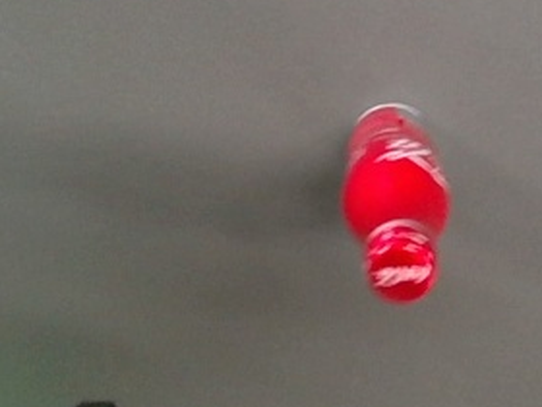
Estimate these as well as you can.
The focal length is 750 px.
[request] Please determine how far apart the spot at (62, 388) and the spot at (60, 406) are. Give it in meters.
[reply] 0.014
[request] Please determine how far apart the spot at (202, 316) and the spot at (405, 169) are. Give it in meters.
[reply] 0.209
[request] Please determine how far apart the spot at (14, 161) and the spot at (473, 406) are. Give it in meters.
[reply] 0.334
